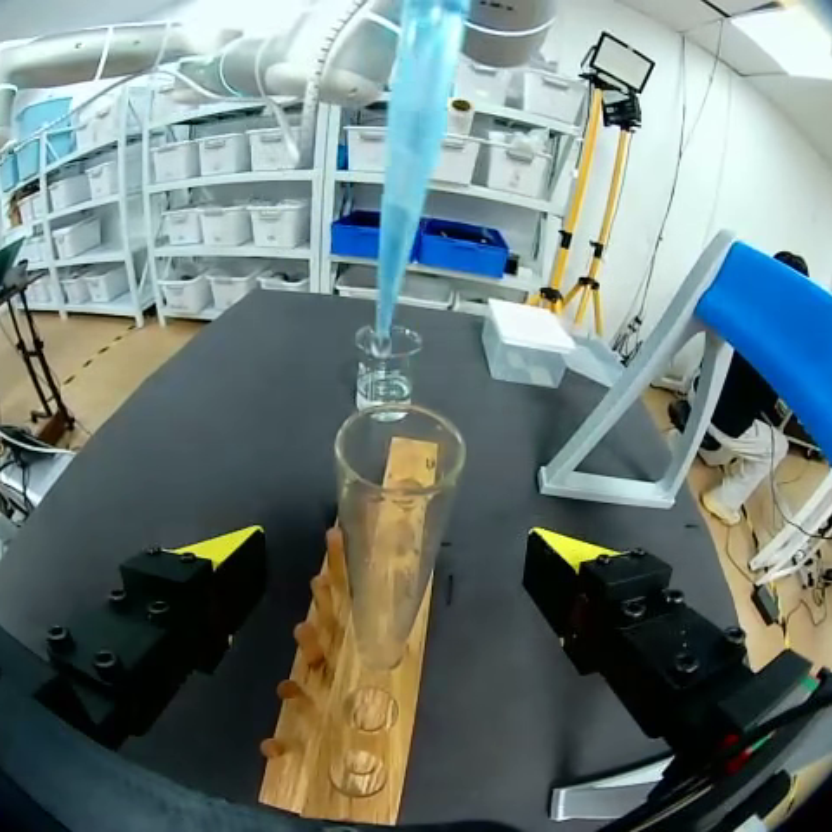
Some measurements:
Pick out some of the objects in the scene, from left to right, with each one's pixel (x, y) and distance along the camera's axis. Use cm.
white storage bin: [104, 285], 198.9 cm
white storage bin: [172, 162], 142.6 cm
white storage bin: [182, 227], 172.0 cm
white storage bin: [222, 226], 165.0 cm
white storage bin: [226, 153], 143.4 cm
white storage bin: [231, 283], 185.7 cm
white storage bin: [269, 148], 140.0 cm
white storage bin: [274, 281], 186.3 cm
white storage bin: [285, 224], 160.3 cm
white storage bin: [356, 283], 196.6 cm
white storage bin: [366, 146], 138.1 cm
clear glass beaker: [385, 370], 34.2 cm
blue storage bin: [449, 245], 152.8 cm
white storage bin: [458, 156], 128.5 cm
white storage bin: [526, 345], 43.2 cm

